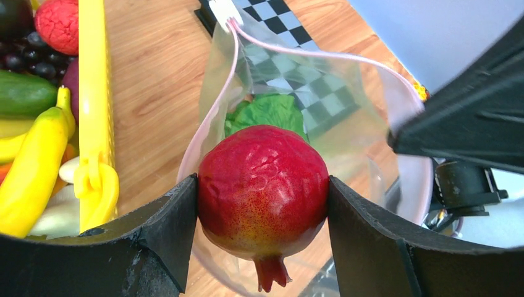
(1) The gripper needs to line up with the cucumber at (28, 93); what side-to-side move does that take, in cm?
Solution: Left by 27.5 cm.
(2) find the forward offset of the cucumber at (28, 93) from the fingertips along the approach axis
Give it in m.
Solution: 0.162 m.
